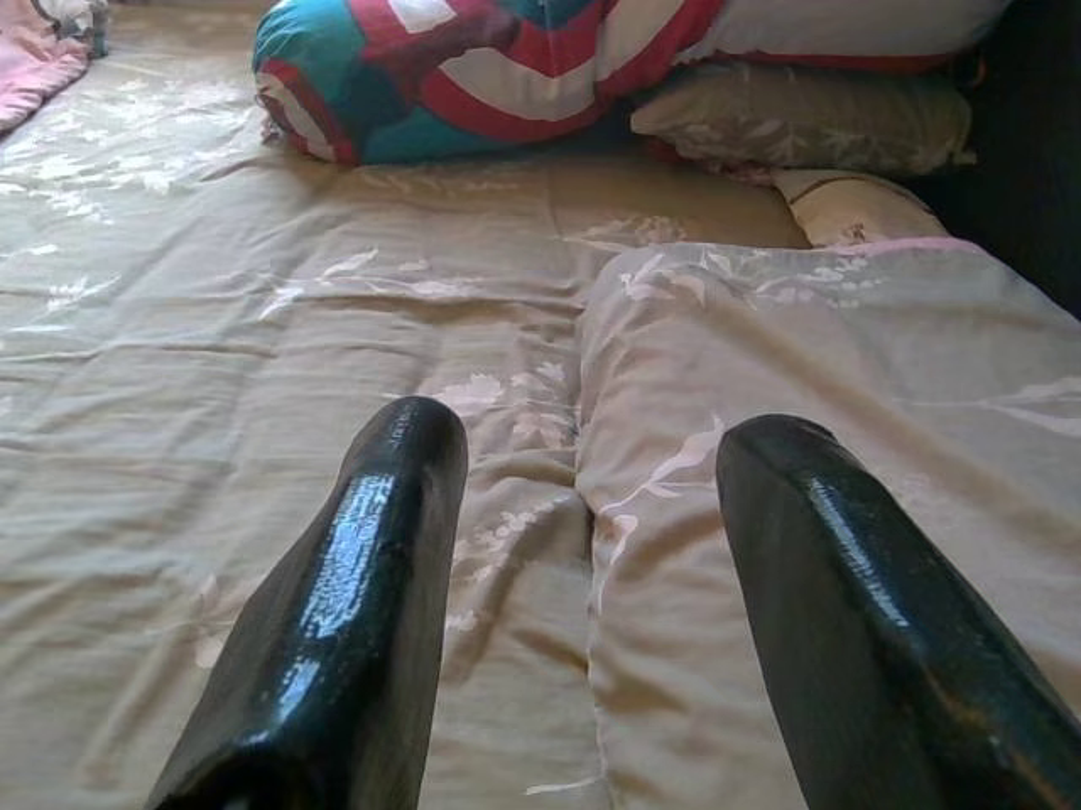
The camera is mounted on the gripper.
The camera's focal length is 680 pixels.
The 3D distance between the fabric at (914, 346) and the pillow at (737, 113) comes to 0.444 metres.
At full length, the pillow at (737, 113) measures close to 0.416 metres.
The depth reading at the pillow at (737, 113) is 0.800 metres.
